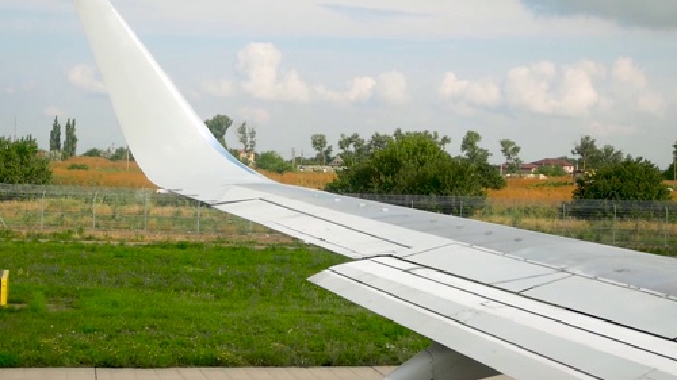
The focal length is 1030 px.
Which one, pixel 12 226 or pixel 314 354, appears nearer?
pixel 314 354

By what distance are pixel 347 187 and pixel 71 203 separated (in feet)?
35.5

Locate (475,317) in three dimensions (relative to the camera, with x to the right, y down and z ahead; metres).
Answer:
(0.40, 0.37, 2.97)

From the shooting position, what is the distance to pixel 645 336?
2664 millimetres

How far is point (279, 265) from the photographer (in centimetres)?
1986

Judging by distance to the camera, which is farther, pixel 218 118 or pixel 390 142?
pixel 218 118

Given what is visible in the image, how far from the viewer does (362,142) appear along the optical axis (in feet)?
212

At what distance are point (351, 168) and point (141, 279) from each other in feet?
76.1

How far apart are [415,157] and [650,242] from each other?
11935mm

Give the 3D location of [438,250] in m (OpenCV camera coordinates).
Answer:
(0.36, 0.22, 3.77)

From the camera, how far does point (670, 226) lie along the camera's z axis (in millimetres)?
28378

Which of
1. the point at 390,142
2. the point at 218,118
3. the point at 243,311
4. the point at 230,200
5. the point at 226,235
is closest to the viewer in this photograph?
the point at 230,200

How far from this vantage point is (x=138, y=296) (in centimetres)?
1430

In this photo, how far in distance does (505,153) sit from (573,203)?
48.0m

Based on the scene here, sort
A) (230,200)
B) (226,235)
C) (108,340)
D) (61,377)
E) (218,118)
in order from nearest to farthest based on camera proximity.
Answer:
(230,200)
(61,377)
(108,340)
(226,235)
(218,118)

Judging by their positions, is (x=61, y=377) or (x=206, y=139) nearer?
(x=206, y=139)

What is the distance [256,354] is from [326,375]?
0.86 m

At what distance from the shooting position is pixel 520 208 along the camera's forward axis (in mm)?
30036

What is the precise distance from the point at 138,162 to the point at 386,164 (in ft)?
112

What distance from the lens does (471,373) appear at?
327 centimetres

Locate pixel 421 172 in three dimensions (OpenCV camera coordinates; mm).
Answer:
(2848, -603, 35217)

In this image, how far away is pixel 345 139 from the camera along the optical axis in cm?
6470

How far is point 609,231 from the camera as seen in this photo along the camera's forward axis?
2838cm
